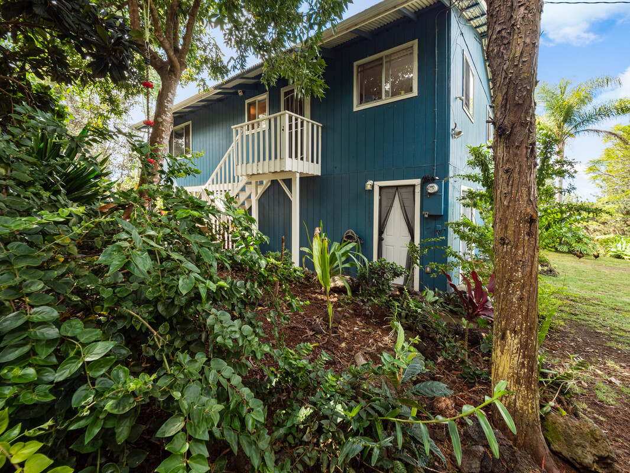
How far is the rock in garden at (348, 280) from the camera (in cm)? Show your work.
Edges: (330, 283), (360, 284)
Real size ≈ 40.2 cm
Apparent size = √((360 - 330)² + (284 - 283)²) = 30 px
Focal length ≈ 260 px
Distance = focal length · real size / apparent size = 260 · 40.2 / 30 = 348.4 cm
